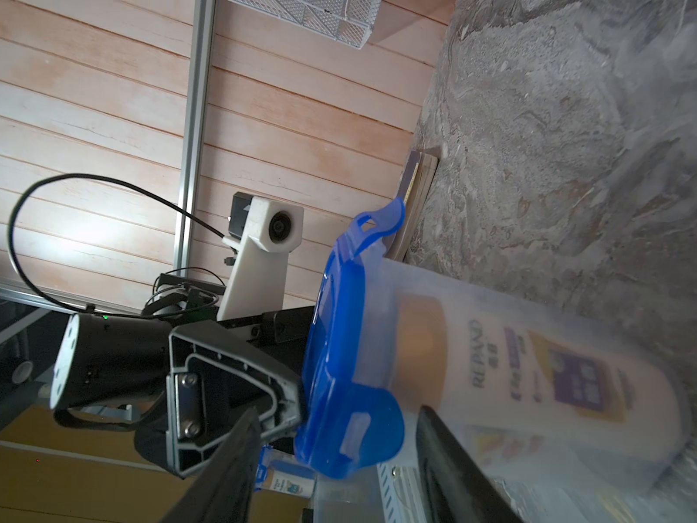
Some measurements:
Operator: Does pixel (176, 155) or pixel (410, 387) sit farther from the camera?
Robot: Pixel (176, 155).
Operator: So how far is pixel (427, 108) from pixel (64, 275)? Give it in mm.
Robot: 885 millimetres.
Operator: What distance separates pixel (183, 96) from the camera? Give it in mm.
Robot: 569 millimetres.
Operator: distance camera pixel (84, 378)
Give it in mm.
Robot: 172 millimetres.
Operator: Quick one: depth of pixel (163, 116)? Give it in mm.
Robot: 579 millimetres.
